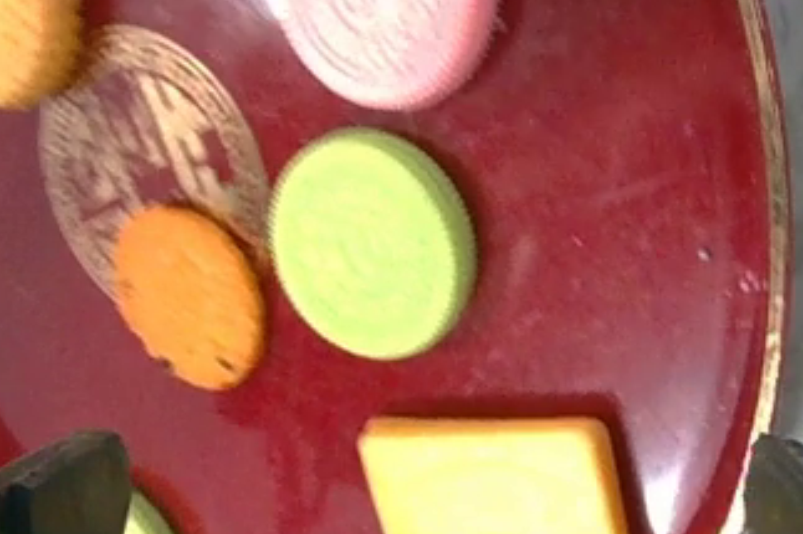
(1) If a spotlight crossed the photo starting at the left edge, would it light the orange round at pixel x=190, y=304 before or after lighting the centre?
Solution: before
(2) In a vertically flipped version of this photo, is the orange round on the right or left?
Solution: left
